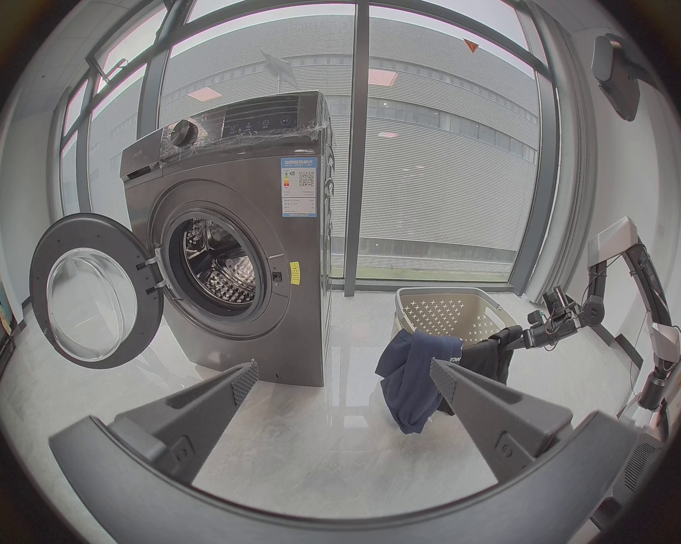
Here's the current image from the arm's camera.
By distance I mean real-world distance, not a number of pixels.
- est. distance pixel (245, 149) to pixel (380, 294): 1126 mm
- z offset pixel (422, 220) from pixel (245, 149): 846 mm
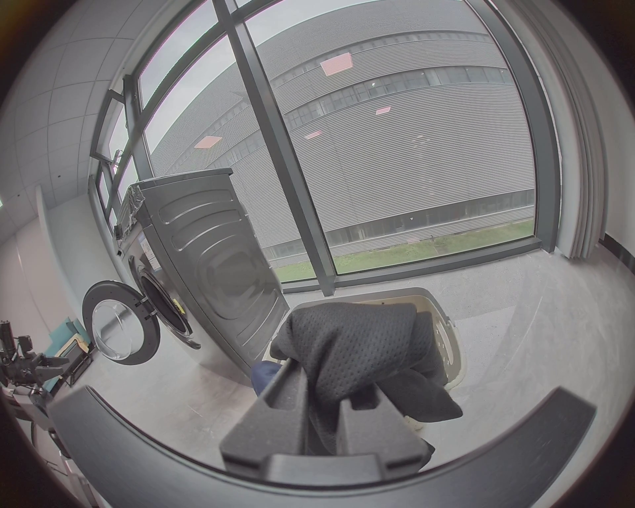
- est. distance the tall grey front-loading washing machine near (211, 251) to pixel (432, 191): 1059 mm
- z offset pixel (272, 259) from pixel (191, 289): 848 mm
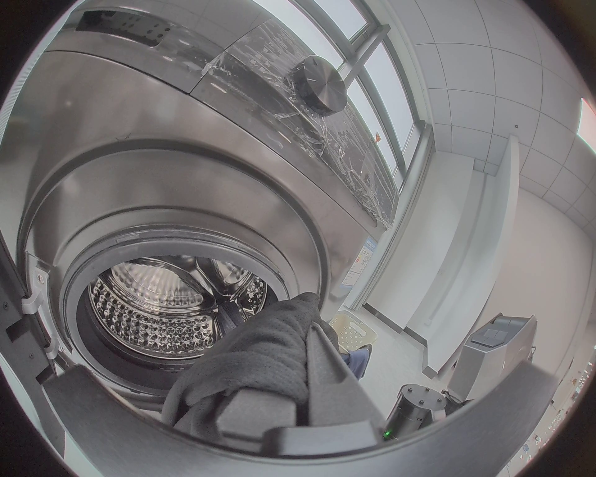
- est. distance the drum near (155, 305) to the basket near (350, 330): 939 mm
- z offset pixel (431, 288) from the basket near (350, 330): 957 mm
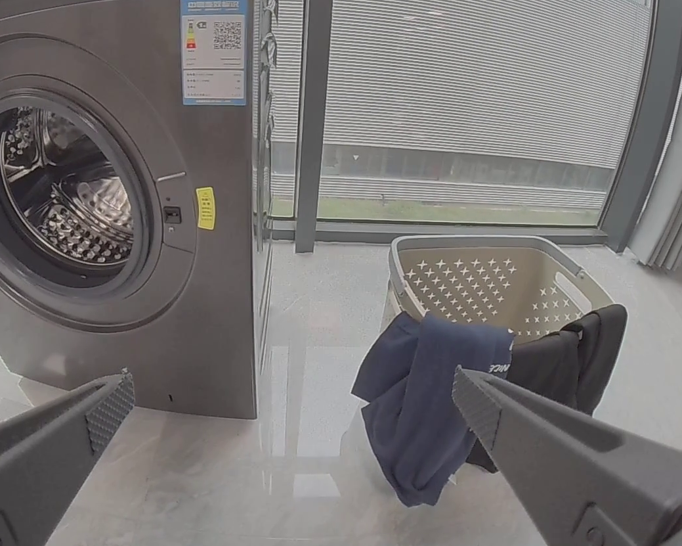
- est. distance the drum near (70, 188) to pixel (464, 455): 917 mm
- z offset the drum near (70, 188) from pixel (101, 41): 352 mm
